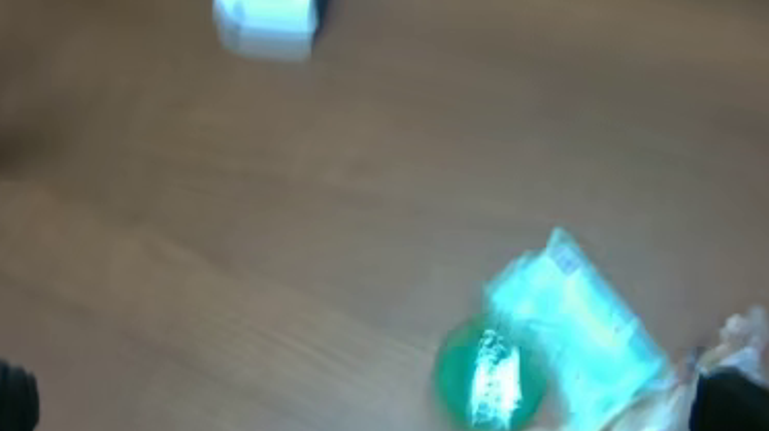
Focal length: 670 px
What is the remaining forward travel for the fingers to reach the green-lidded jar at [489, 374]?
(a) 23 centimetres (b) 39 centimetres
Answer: a
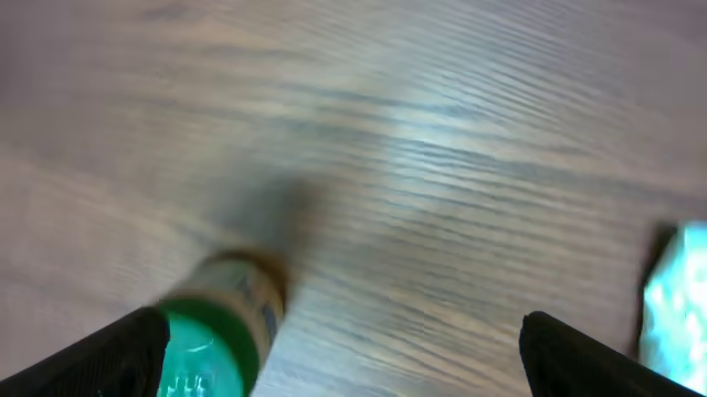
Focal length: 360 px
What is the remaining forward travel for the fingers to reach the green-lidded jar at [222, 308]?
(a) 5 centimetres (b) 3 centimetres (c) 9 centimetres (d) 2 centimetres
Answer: a
